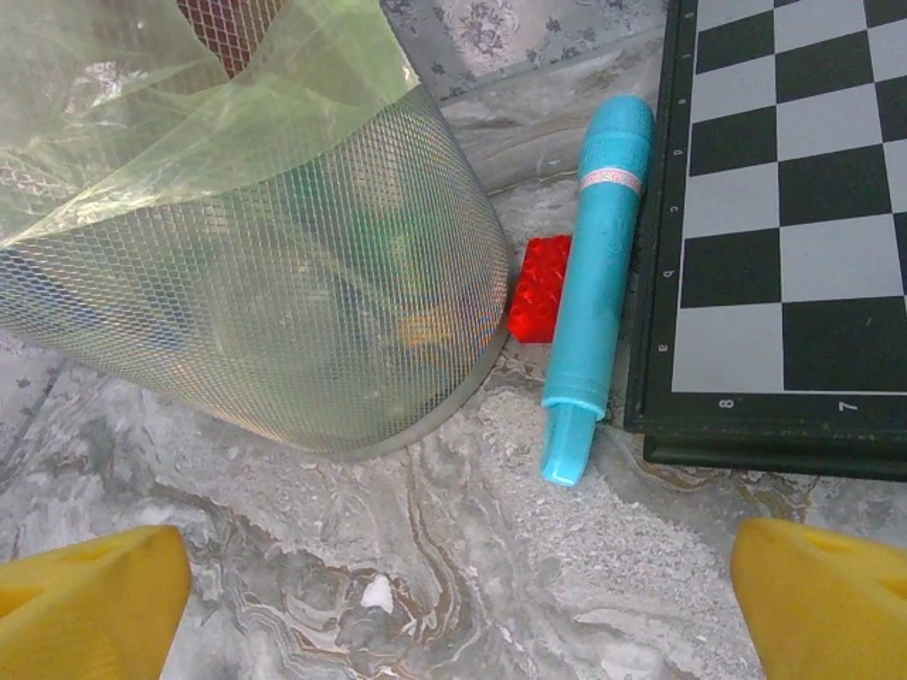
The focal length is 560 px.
If the photo is revealed on screen with a downward wipe, which of the teal tube or the red block at (536, 298) shows up first? the teal tube
If a waterline drawn on the image rose steadily from its bottom edge, which of the red block at (536, 298) or the teal tube would it reach first? the red block
If arms enter from the left and right edges of the photo and the nearer arm always does the grasp, should the left arm take the teal tube? no
